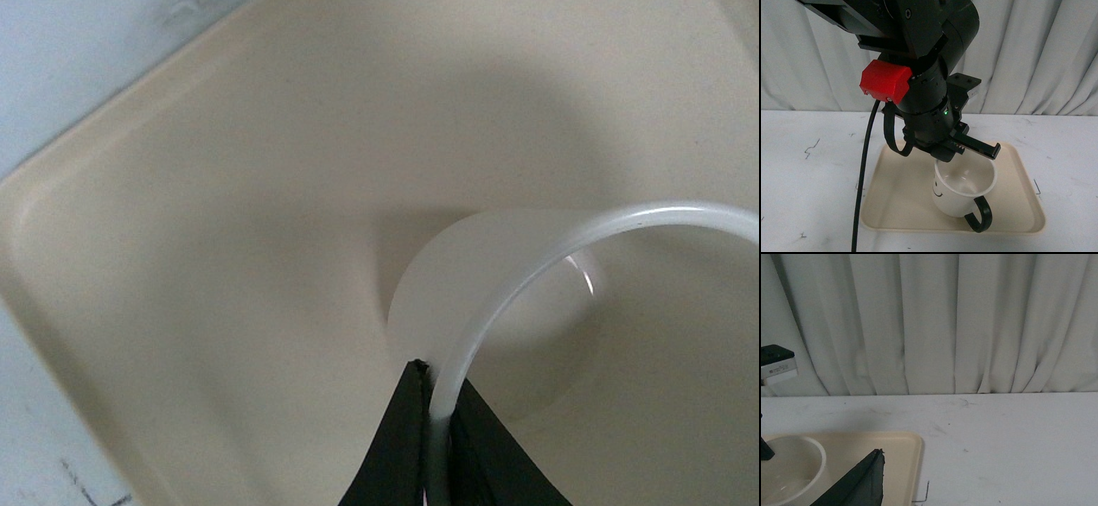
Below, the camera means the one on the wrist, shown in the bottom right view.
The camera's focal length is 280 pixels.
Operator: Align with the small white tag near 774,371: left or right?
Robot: left
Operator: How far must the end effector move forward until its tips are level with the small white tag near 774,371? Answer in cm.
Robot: 20.1 cm
